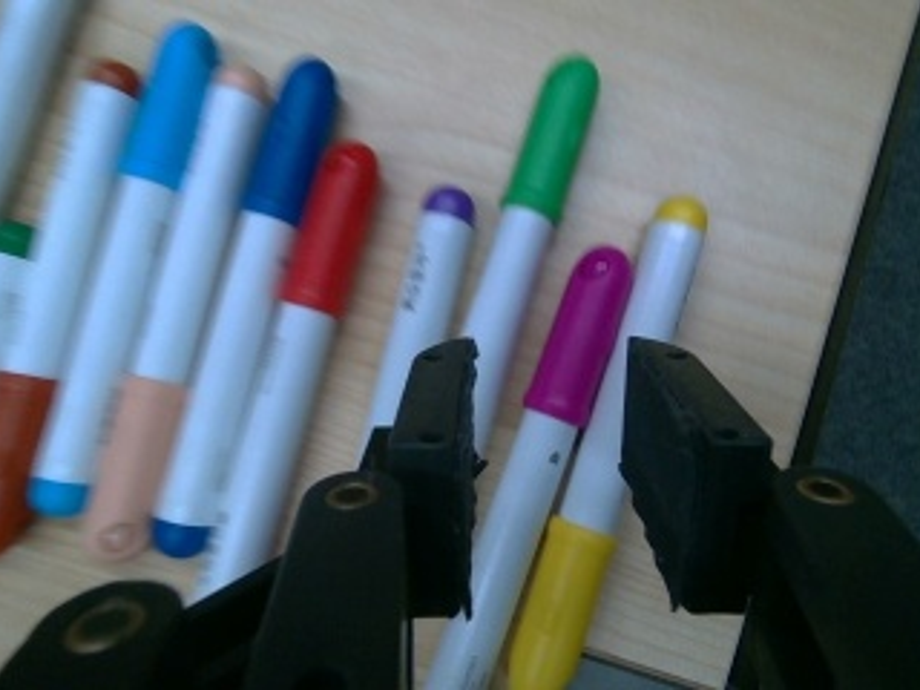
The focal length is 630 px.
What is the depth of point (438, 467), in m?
0.07
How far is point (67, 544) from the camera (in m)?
0.17
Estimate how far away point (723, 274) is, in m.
0.18
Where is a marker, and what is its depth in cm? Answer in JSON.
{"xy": [559, 398], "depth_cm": 16.0}
